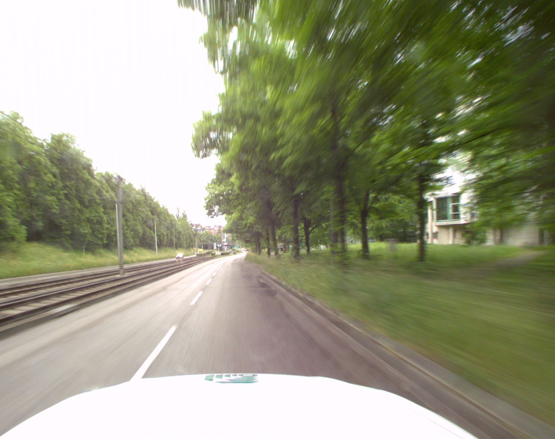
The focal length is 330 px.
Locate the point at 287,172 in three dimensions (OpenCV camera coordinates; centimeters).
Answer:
(22, -139, 1043)

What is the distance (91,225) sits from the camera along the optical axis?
152 feet

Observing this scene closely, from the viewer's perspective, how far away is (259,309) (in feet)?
27.6

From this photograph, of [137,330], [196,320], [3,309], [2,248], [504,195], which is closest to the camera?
[137,330]

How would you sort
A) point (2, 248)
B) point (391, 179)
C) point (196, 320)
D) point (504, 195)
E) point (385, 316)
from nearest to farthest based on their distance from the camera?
point (385, 316) < point (196, 320) < point (504, 195) < point (391, 179) < point (2, 248)

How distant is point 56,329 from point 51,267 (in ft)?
101

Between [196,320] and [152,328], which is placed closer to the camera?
[152,328]

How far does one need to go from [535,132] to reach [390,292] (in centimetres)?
319

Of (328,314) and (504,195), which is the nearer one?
(328,314)

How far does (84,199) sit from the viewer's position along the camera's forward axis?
46221mm

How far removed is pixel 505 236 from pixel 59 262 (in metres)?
45.9

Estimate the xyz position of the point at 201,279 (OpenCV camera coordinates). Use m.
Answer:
(-4.38, 3.34, 17.71)

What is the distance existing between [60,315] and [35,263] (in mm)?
29097

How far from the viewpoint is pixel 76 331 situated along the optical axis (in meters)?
5.79

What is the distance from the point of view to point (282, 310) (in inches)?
339

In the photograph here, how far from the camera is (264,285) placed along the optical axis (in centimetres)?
1466

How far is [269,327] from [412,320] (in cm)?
264

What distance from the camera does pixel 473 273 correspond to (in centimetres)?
619

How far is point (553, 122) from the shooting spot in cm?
396

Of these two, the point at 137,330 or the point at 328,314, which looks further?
the point at 328,314

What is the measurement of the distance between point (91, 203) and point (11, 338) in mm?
52754

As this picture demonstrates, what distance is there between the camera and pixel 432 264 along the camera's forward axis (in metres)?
17.2

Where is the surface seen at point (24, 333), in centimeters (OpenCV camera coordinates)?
(-504, 222, 562)
